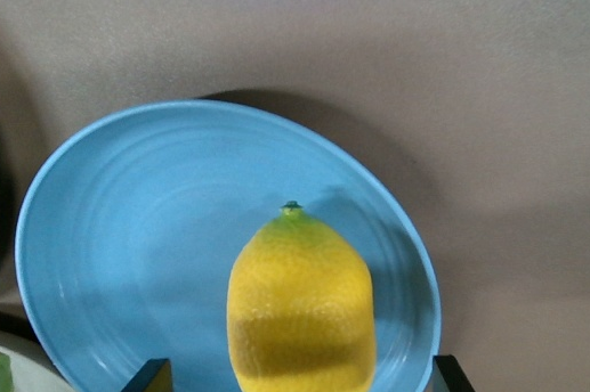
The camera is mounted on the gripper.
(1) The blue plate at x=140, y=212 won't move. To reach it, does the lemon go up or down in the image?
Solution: up
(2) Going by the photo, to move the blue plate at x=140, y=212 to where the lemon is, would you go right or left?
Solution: right
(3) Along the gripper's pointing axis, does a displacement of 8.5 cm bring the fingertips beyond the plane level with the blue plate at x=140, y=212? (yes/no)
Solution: yes
